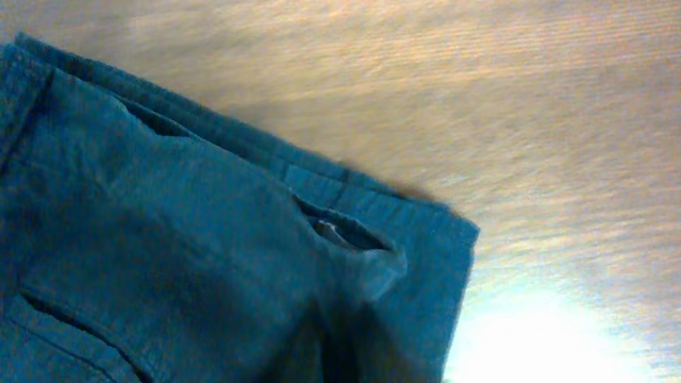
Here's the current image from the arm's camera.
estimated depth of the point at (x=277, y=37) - 200 mm
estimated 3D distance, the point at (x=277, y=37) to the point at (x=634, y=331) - 254 mm
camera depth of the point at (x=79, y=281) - 190 mm
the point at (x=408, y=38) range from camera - 200 mm
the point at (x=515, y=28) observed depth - 200 mm
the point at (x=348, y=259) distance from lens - 185 mm
